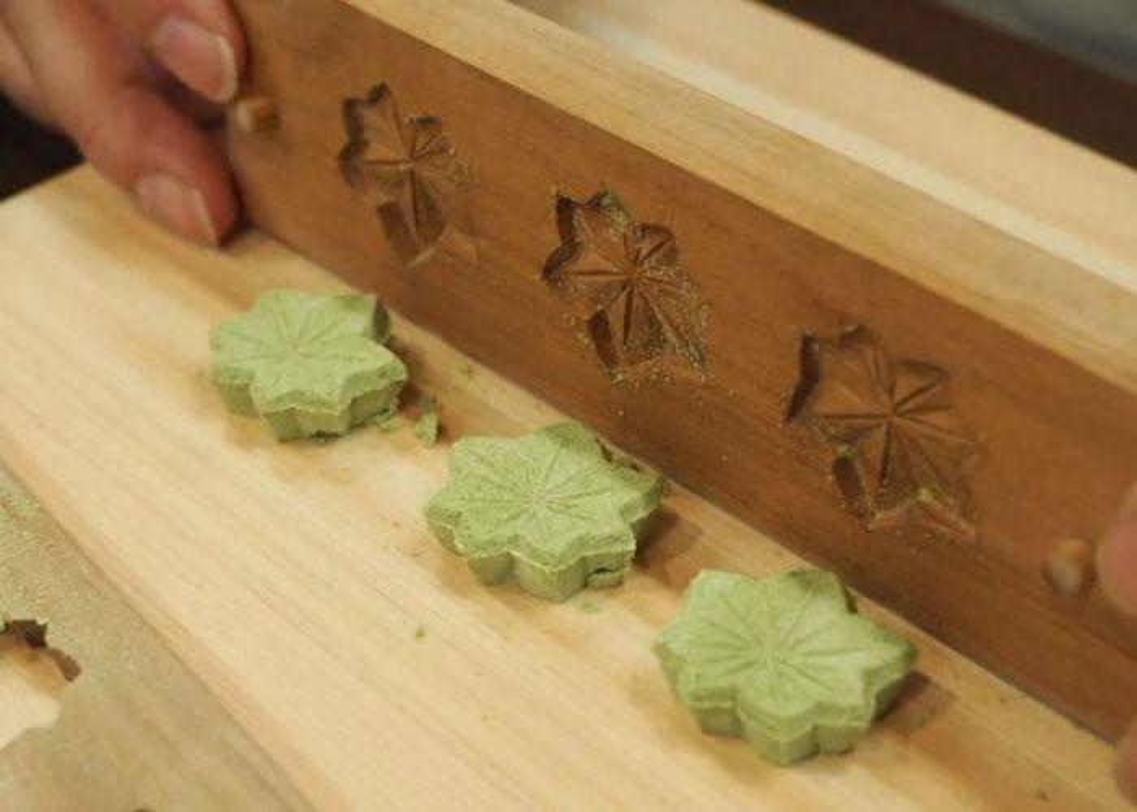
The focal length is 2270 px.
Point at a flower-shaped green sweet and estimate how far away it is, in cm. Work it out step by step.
Position in the image: (782, 661)
Edges: (661, 635), (899, 687)
Size in the image = sqrt((899 - 661)^2 + (687 - 635)^2) = 244 px
Actual size ≈ 3.4 cm
Depth = focal length * actual size / size in the image = 2270 * 3.4 / 244 = 31.6 cm
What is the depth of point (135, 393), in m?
0.376
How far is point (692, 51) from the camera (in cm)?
42.2
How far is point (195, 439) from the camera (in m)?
0.367
